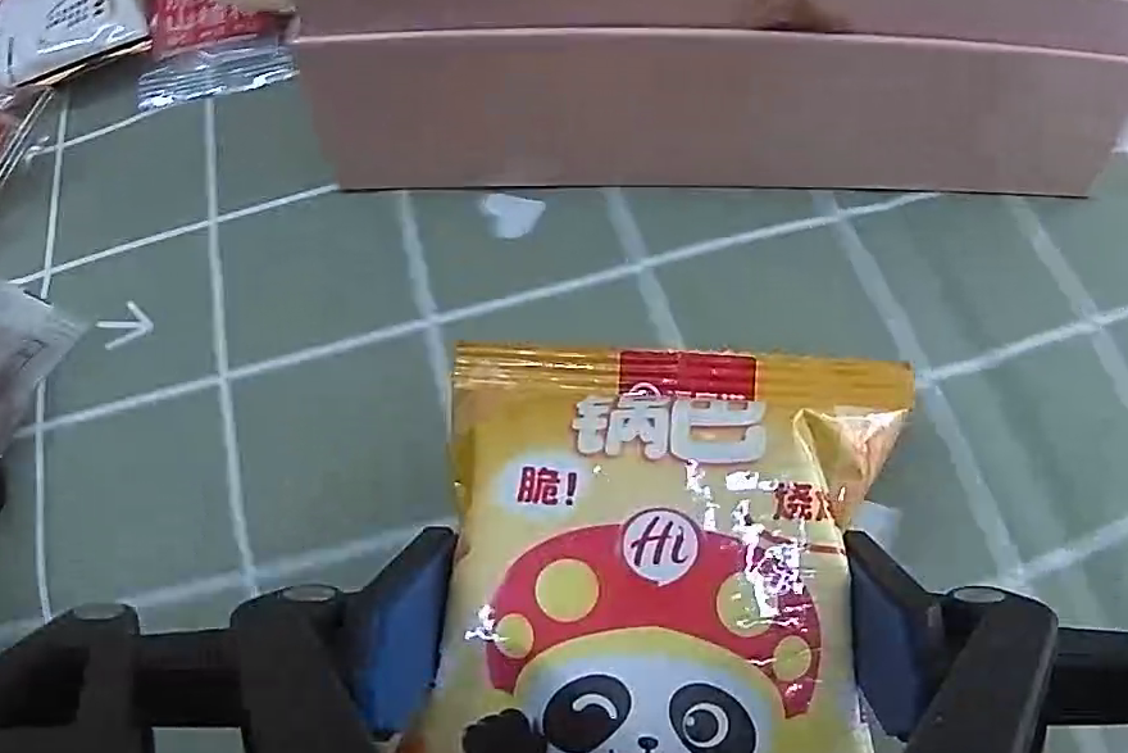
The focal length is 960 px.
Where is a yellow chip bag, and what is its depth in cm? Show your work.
Position in the image: (645, 630)
Edge pixels: (451, 580), (849, 617)
Apparent span = sqrt((849 - 451)^2 + (617 - 580)^2) = 400 px
Actual span: about 5.1 cm
Depth = focal length * actual span / apparent span = 960 * 5.1 / 400 = 12.2 cm
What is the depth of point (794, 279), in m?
0.226
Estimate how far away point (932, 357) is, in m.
0.215
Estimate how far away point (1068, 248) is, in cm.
23.2
